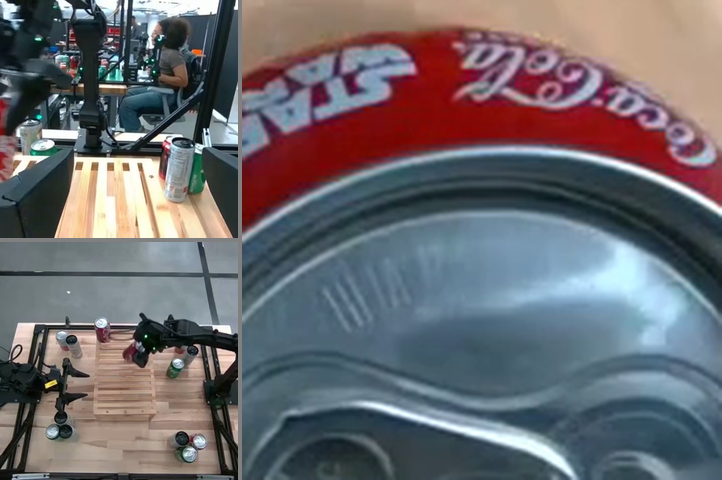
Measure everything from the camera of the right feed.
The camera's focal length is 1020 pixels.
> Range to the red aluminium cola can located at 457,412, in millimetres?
71 millimetres.
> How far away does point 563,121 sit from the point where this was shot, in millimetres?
72 millimetres.
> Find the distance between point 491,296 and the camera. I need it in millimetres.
70 millimetres.
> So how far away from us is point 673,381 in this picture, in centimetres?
7.5 centimetres.
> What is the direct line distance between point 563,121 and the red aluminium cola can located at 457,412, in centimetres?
2.1 centimetres.
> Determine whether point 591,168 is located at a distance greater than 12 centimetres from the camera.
Nope.
